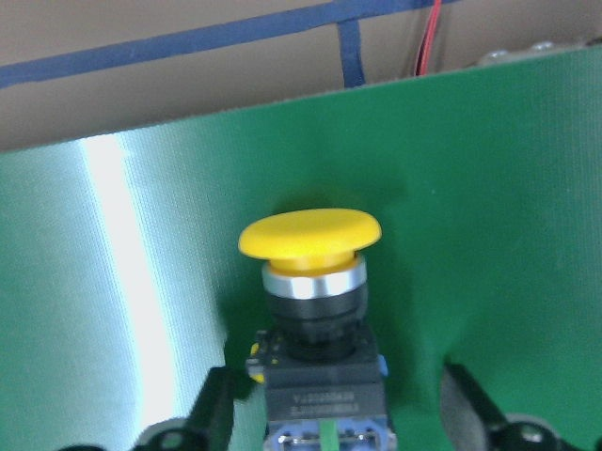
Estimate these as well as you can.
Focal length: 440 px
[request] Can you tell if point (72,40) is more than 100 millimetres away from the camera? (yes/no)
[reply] yes
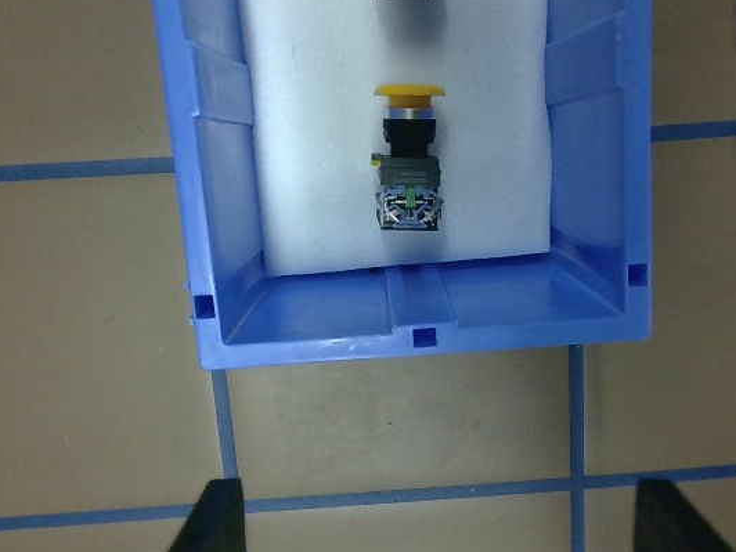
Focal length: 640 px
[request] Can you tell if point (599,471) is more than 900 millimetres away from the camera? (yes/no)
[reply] no
